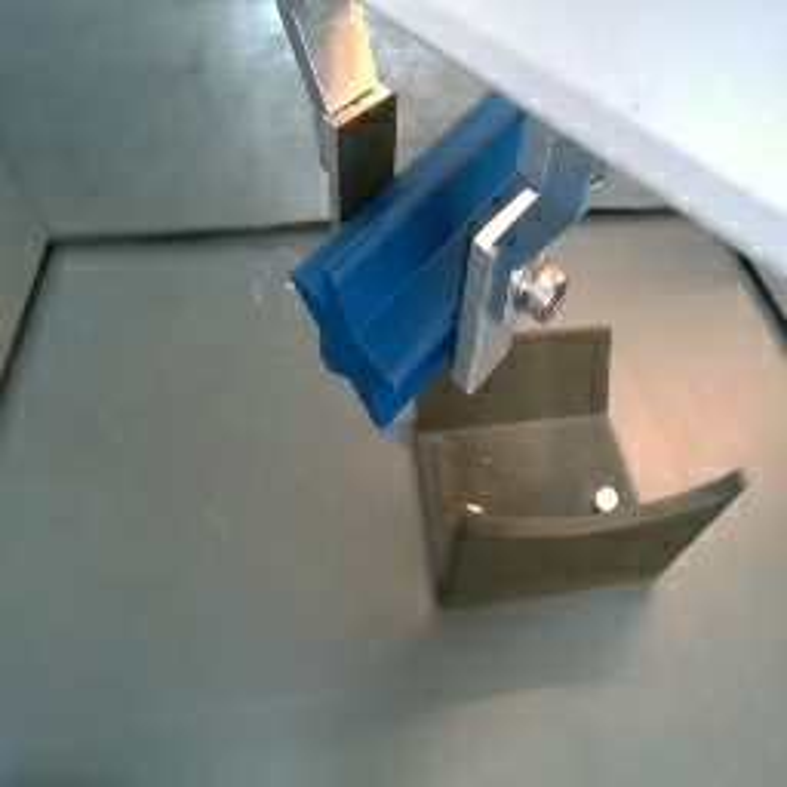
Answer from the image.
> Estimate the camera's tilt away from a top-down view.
37°
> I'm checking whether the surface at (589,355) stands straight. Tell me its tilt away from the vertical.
39°
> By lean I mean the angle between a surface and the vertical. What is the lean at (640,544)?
0°
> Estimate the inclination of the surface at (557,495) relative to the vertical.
90°
